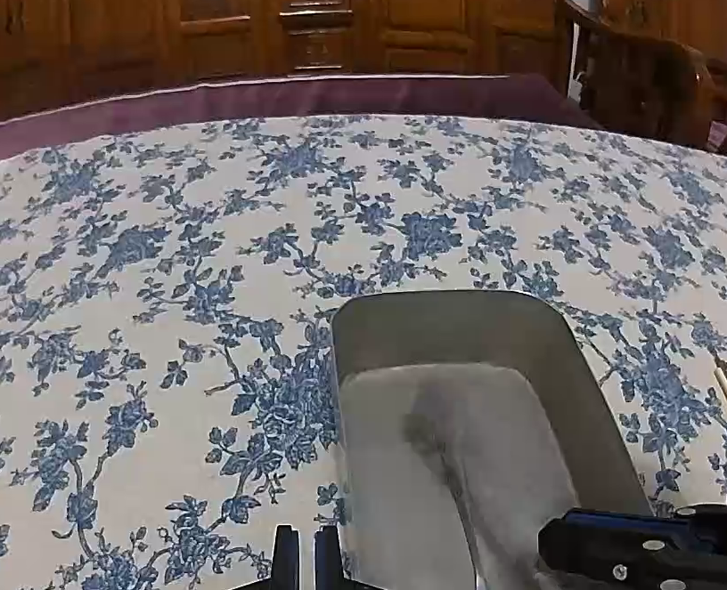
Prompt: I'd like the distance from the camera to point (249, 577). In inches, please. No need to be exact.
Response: 8 in

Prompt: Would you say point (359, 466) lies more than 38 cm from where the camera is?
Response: nope

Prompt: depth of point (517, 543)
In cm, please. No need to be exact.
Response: 23 cm

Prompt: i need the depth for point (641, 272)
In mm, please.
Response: 415 mm

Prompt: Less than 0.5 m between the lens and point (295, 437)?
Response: yep

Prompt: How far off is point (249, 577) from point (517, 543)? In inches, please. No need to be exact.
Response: 5 in

